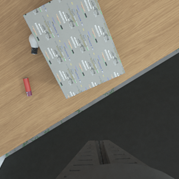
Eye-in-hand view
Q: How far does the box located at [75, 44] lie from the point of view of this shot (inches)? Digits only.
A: 15
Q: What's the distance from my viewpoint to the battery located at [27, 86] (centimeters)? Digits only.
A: 49
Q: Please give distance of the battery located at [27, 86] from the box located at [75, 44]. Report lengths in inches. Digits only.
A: 7
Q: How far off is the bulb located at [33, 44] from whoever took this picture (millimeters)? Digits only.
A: 443
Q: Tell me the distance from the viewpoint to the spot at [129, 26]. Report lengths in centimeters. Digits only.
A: 47
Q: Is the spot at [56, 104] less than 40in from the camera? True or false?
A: true
